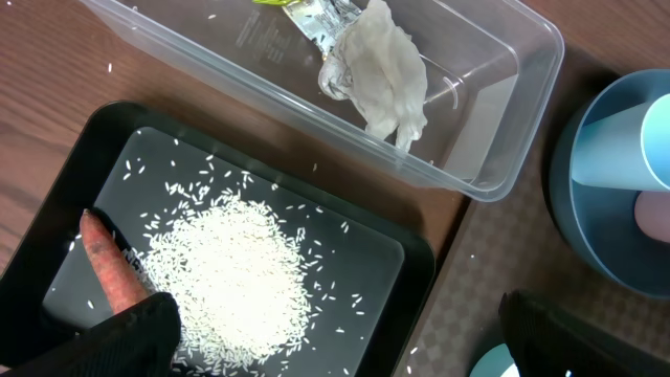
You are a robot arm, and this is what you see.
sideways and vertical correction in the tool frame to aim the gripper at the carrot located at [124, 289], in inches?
left by 6.0, down by 3.9
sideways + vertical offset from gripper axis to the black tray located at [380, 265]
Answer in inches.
right by 1.5, down by 4.7
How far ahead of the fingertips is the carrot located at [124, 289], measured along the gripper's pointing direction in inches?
4.5
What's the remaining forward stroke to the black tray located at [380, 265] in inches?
6.6
